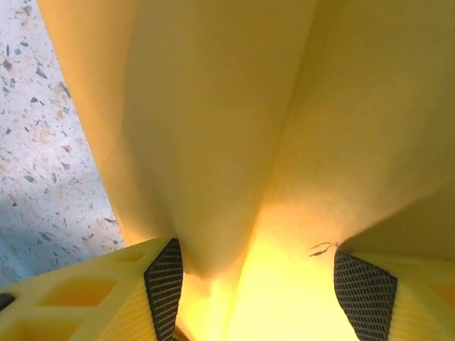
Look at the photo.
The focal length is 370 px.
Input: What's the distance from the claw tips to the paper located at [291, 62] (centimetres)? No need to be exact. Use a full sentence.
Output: From the fingertips, the distance to the paper located at [291, 62] comes to 5 cm.
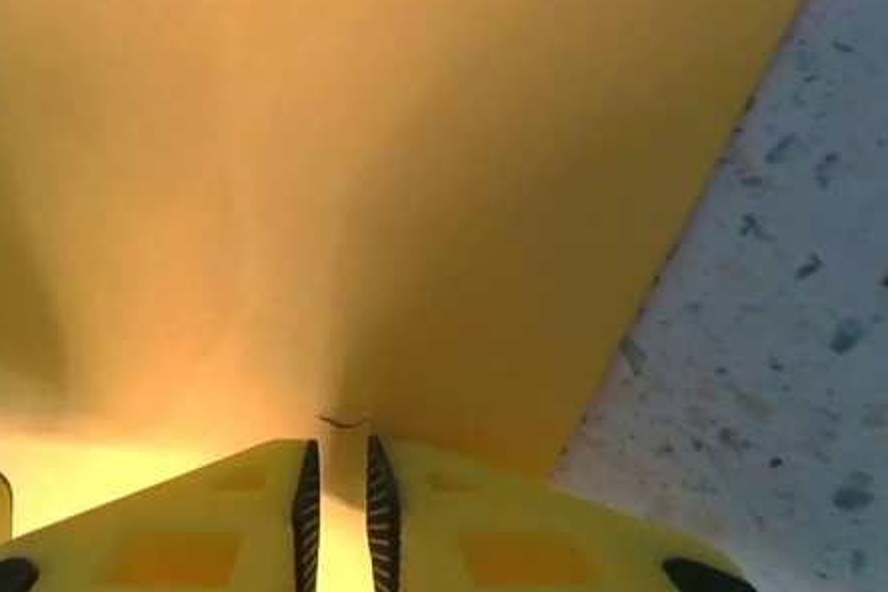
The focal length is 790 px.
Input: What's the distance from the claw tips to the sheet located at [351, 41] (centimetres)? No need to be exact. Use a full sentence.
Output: From the fingertips, the distance to the sheet located at [351, 41] comes to 5 cm.
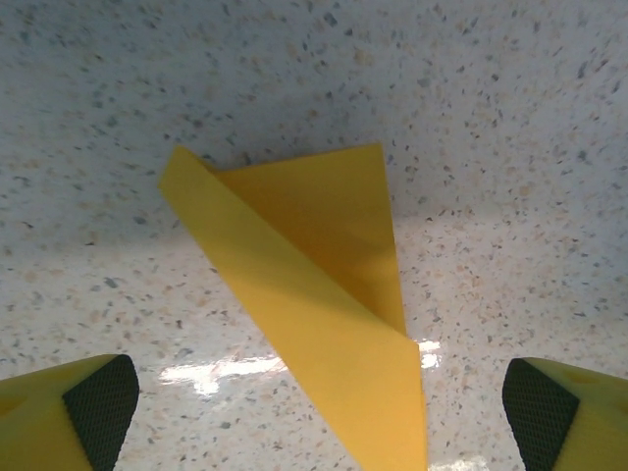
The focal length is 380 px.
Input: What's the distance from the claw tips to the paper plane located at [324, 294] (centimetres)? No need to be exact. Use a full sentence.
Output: From the fingertips, the distance to the paper plane located at [324, 294] comes to 3 cm.
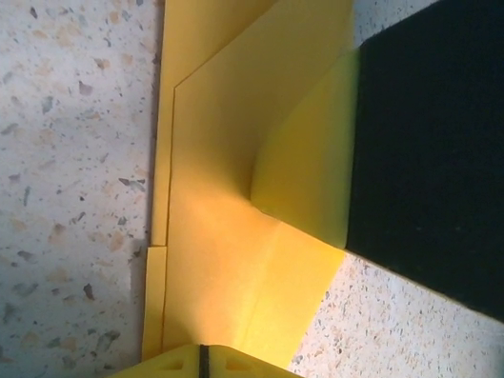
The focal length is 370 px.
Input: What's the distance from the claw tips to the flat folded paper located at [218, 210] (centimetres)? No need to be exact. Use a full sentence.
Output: From the fingertips, the distance to the flat folded paper located at [218, 210] comes to 4 cm.
